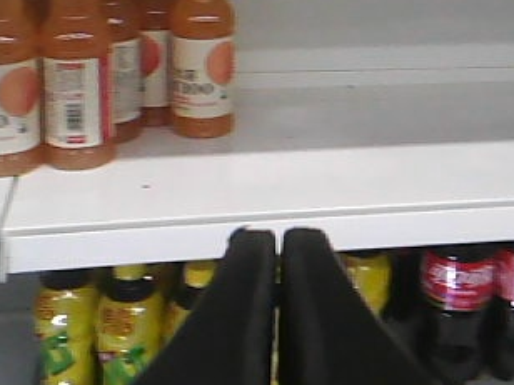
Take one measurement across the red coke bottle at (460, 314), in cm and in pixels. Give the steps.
True size ~ 6.5 cm
Edges: (424, 312), (485, 317)
Size in pixels = sqrt((485 - 424)**2 + (317 - 312)**2) = 61 px
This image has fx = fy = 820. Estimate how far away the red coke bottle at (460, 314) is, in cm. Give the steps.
Distance = focal length * true size / size in pixels = 820 * 6.5 / 61 = 87.4 cm
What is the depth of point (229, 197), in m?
0.701
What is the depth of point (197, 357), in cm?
8.2
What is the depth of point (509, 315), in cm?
90.3
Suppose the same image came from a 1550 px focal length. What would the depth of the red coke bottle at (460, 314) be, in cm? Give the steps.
Distance = focal length * true size / size in pixels = 1550 * 6.5 / 61 = 165.2 cm
